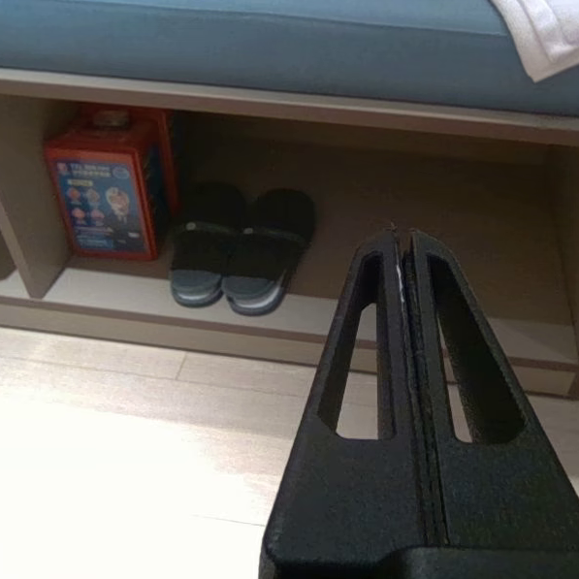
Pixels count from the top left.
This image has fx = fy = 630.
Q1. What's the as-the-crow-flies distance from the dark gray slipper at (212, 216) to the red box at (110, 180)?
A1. Estimated: 178 millimeters.

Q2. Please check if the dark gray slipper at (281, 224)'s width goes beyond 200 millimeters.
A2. No

